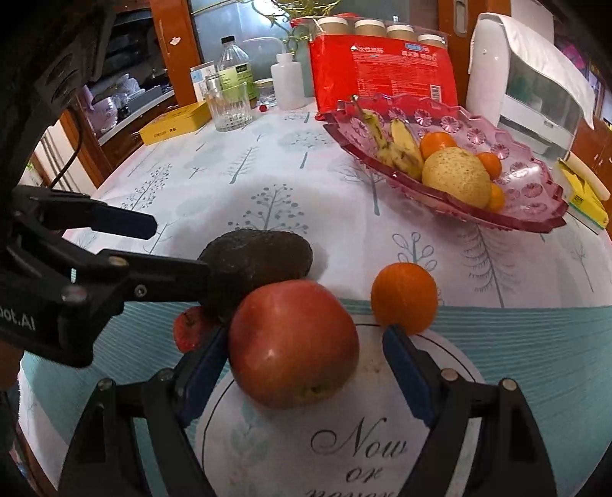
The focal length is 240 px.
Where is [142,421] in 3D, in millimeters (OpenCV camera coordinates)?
(-123, 119, 111)

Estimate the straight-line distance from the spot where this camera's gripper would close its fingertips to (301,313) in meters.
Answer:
0.039

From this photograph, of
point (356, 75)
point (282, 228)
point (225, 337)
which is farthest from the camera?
point (356, 75)

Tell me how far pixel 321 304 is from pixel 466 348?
0.384 ft

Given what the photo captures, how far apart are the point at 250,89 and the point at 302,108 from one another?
0.134m

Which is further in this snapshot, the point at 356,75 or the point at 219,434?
the point at 356,75

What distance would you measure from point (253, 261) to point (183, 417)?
91 millimetres

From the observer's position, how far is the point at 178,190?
0.874 ft

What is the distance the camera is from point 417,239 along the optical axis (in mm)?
186

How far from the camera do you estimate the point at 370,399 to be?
12.0 cm

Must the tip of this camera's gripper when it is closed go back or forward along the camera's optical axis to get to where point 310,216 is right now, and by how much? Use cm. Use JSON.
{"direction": "forward", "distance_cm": 8.1}

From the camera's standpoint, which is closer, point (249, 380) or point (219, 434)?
point (249, 380)

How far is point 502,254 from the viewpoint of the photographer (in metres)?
0.167

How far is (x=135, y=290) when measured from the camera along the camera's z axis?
62 mm

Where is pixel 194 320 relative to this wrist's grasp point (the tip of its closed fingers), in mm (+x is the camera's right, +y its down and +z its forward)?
(-71, 0, 2)

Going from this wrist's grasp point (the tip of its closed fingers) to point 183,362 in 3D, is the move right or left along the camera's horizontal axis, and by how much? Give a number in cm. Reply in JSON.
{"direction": "left", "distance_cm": 4.9}

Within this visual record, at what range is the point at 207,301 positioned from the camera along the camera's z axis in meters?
0.131

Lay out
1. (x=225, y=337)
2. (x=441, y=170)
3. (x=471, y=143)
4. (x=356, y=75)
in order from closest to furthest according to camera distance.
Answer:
1. (x=225, y=337)
2. (x=441, y=170)
3. (x=471, y=143)
4. (x=356, y=75)

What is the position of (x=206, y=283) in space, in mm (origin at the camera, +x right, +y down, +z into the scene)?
(-44, 9, 96)

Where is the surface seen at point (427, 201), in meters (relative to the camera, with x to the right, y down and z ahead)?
(0.086, -0.043, 0.146)

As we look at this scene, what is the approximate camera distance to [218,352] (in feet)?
0.302

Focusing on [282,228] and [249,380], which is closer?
[249,380]

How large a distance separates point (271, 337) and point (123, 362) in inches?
6.28

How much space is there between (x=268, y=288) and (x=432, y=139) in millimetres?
227

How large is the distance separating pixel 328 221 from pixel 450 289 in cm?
11.8

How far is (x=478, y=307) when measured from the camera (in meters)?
0.143

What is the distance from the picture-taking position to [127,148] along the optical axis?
932mm
